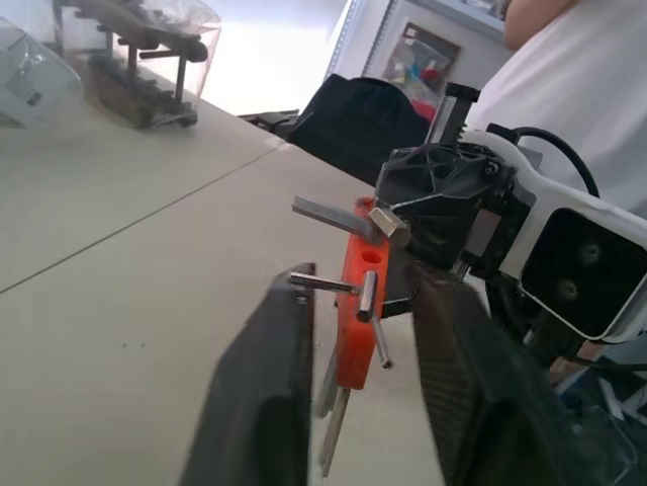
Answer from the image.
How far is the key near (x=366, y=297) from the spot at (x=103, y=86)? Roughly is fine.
~53 cm

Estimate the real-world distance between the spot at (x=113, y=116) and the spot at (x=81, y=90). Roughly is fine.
~7 cm

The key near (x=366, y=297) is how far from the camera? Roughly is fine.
~9 cm

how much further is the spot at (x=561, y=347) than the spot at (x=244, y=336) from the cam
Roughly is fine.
~10 cm

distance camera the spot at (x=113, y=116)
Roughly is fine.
~50 cm

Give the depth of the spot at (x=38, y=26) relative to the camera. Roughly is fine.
~49 cm

